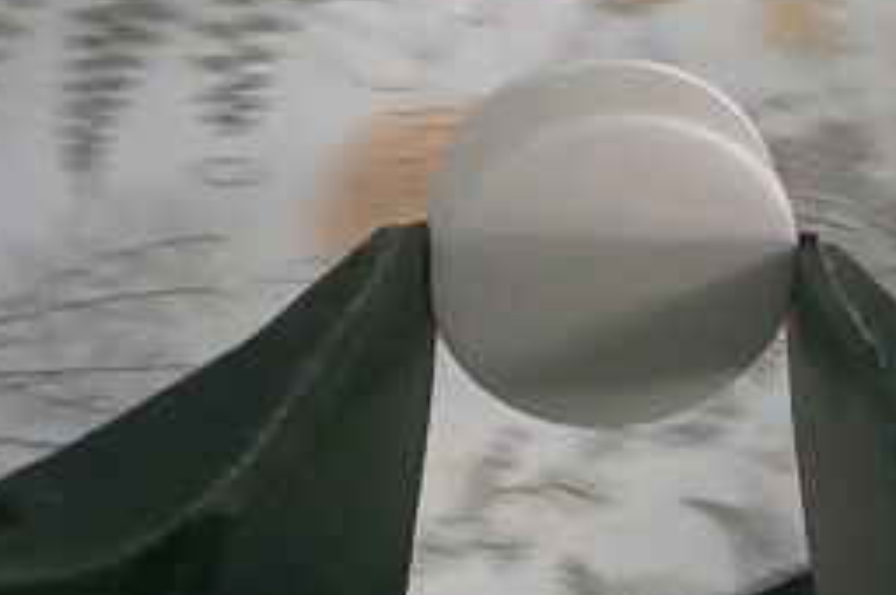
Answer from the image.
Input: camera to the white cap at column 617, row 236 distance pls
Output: approx. 0.138 meters
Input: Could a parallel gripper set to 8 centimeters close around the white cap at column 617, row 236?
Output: yes
